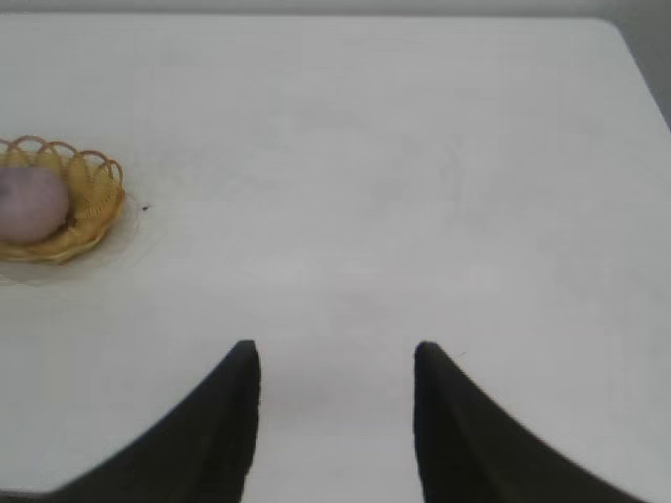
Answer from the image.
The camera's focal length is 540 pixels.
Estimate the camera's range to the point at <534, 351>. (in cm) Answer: ~36.9 centimetres
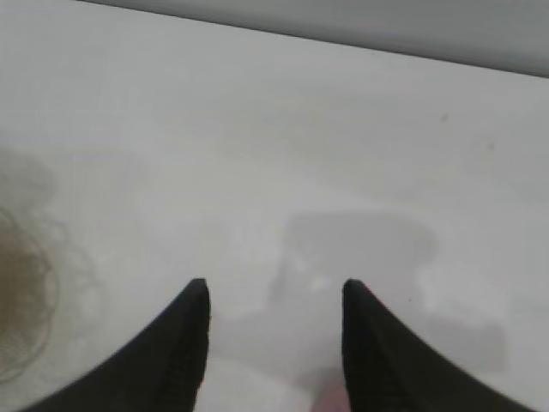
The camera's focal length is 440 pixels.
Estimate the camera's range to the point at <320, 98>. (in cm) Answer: ~31.4 centimetres
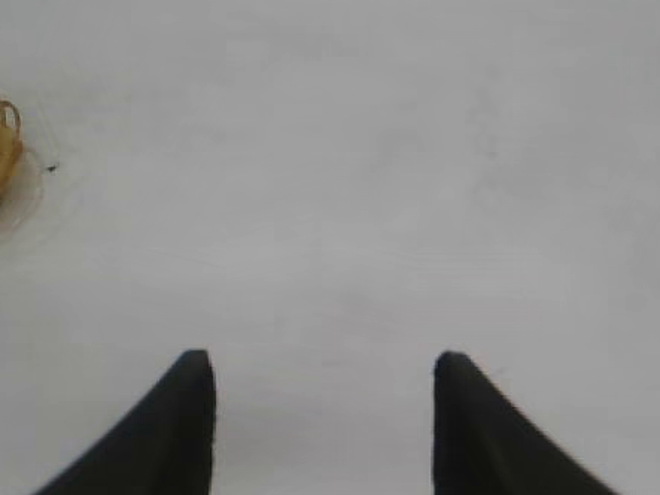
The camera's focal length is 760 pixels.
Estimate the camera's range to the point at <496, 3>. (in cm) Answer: ~53.7 centimetres
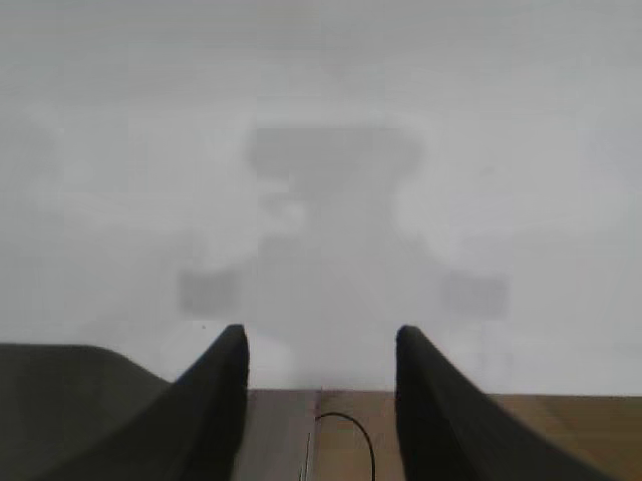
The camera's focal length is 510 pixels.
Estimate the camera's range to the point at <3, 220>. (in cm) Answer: ~25.7 centimetres
